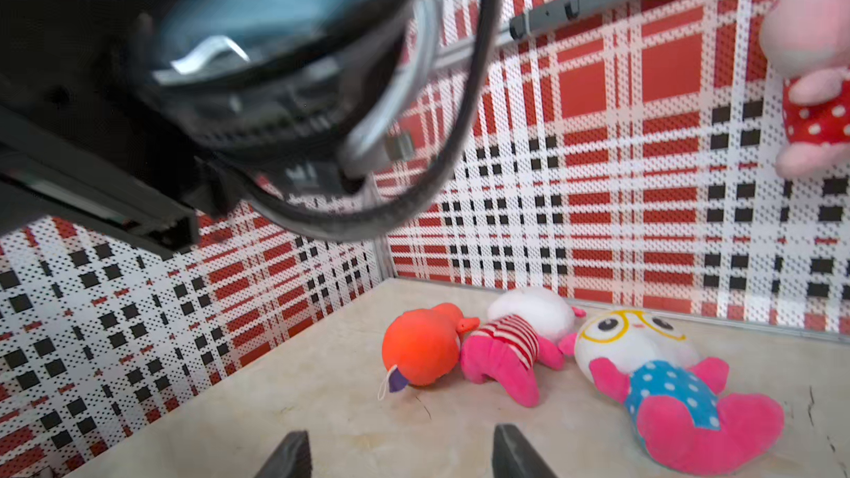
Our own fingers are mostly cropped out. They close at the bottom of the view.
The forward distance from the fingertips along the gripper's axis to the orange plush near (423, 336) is 31.9cm.
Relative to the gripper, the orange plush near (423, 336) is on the right.
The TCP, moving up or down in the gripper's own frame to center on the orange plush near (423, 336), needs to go 21.2cm down.
